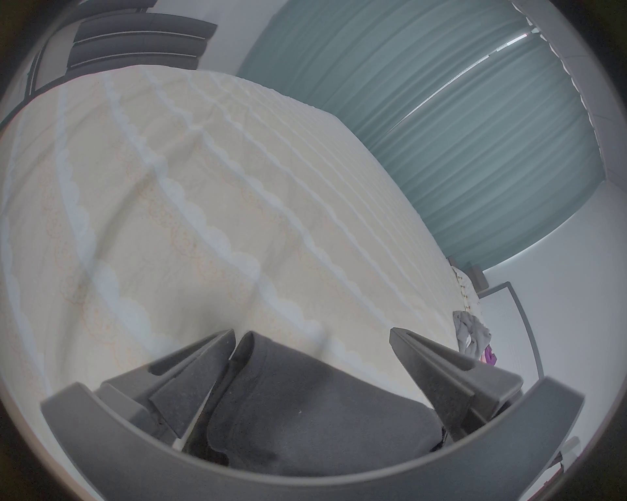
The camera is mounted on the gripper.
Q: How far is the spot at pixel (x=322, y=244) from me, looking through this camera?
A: 7.9 inches
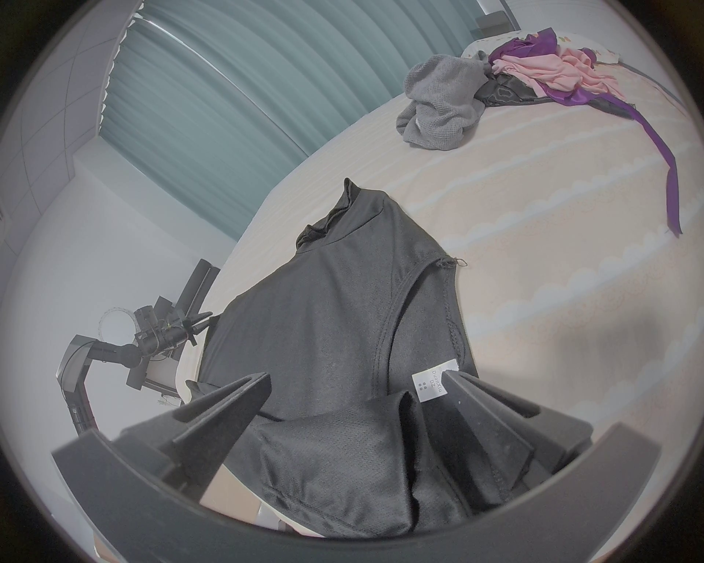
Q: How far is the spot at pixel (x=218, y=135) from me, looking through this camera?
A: 47.1 inches
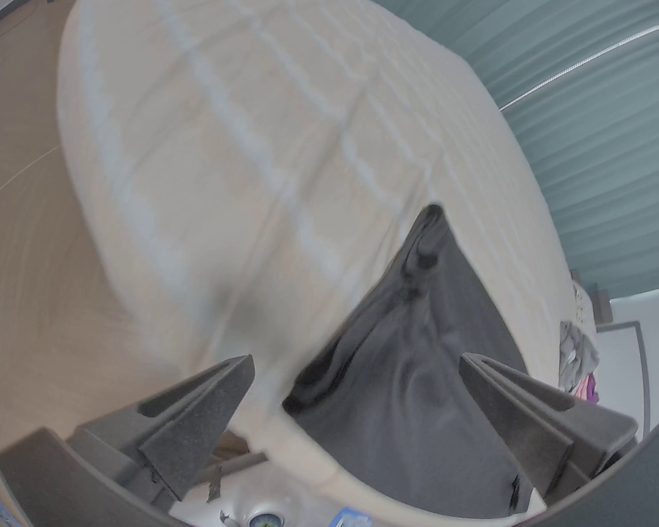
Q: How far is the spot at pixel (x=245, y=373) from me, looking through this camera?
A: 3.7 inches
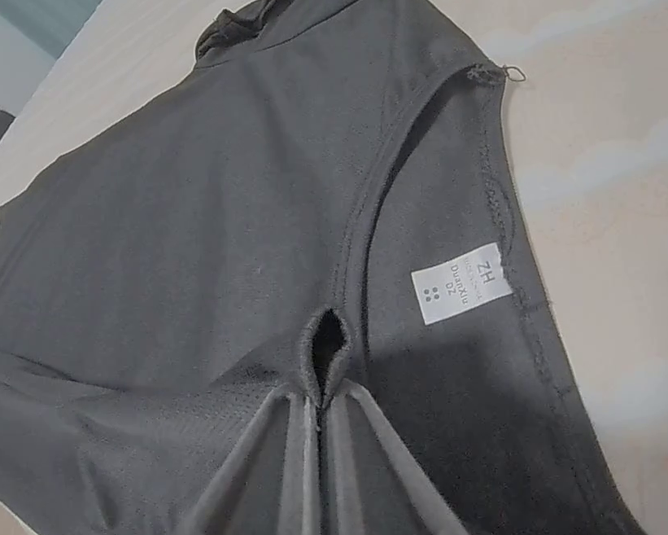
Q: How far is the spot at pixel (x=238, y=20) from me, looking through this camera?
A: 11.2 inches
